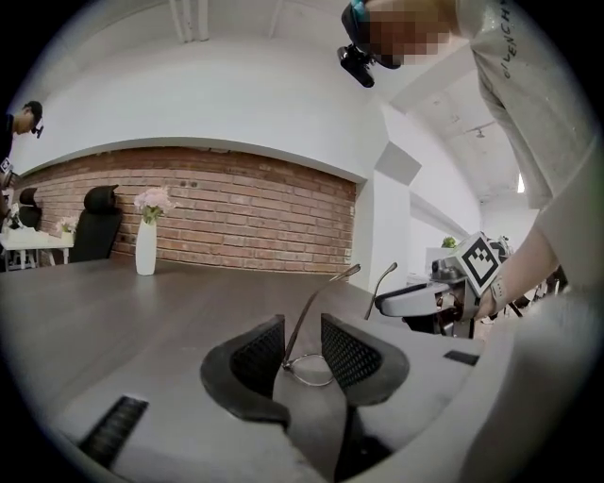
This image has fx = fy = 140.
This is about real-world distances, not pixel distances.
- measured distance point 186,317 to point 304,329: 23.3 centimeters
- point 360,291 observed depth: 55.6 centimeters
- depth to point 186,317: 21.0 centimeters
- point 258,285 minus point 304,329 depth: 24.9 centimeters
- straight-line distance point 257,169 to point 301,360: 93.0 centimeters
